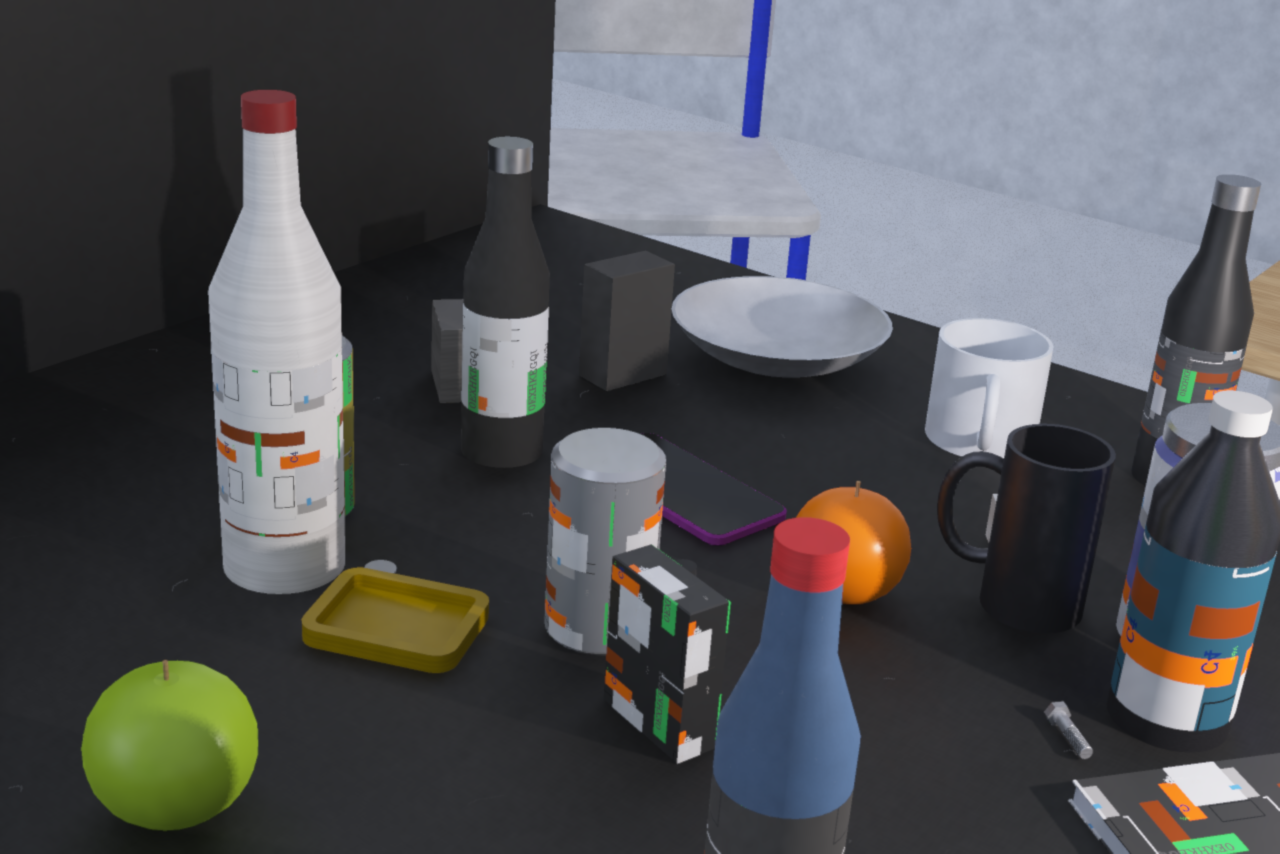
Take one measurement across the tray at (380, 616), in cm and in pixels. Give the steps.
Actual span ~ 10.1 cm
Endpoints: (314, 603), (476, 635)
Span in pixels = sqrt((476 - 314)**2 + (635 - 603)**2) = 165 px
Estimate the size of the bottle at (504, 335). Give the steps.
Actual span ~ 23.6 cm
Endpoints: (500, 467), (511, 137)
Span in pixels = sqrt((511 - 500)**2 + (467 - 137)**2) = 330 px
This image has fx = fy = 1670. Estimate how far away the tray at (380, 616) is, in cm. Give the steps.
Depth = focal length * actual span / span in pixels = 1670 * 10.1 / 165 = 102.2 cm
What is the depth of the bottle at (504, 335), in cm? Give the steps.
Depth = focal length * actual span / span in pixels = 1670 * 23.6 / 330 = 119.4 cm
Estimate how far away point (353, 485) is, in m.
1.120
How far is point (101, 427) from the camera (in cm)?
122.0
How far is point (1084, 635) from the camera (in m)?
1.044
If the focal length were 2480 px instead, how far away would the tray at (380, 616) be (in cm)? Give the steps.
Depth = focal length * actual span / span in pixels = 2480 * 10.1 / 165 = 151.8 cm
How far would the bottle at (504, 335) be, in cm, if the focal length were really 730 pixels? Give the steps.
Depth = focal length * actual span / span in pixels = 730 * 23.6 / 330 = 52.2 cm
